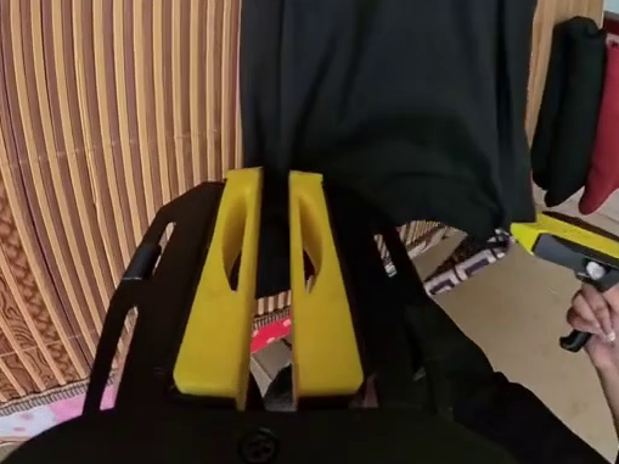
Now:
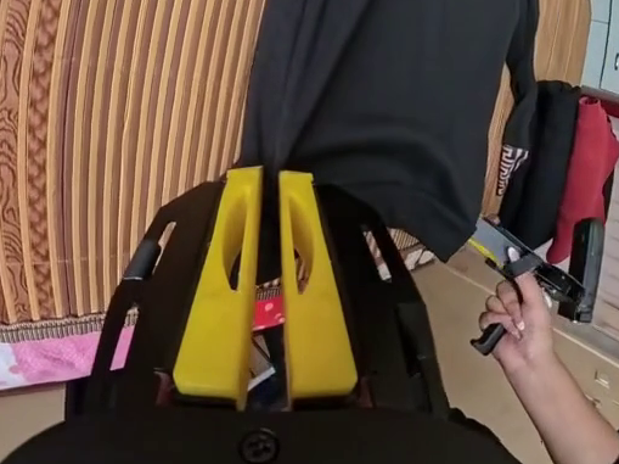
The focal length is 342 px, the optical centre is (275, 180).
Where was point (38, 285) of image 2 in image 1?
[56, 359]
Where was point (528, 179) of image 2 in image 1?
[555, 131]
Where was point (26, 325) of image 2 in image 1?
[56, 390]
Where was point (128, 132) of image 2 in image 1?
[102, 213]
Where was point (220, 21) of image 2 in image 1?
[176, 68]
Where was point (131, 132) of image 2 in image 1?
[106, 212]
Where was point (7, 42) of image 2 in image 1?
out of view
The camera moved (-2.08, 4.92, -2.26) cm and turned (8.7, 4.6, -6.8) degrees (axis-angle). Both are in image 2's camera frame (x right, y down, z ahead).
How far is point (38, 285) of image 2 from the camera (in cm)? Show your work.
Match in image 1: (56, 359)
Lens distortion: too large to triangulate
Estimated depth ≈ 14.7 cm
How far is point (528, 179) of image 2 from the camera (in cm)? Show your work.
Match in image 1: (555, 131)
Lens distortion: too large to triangulate
Estimated depth ≈ 62.4 cm
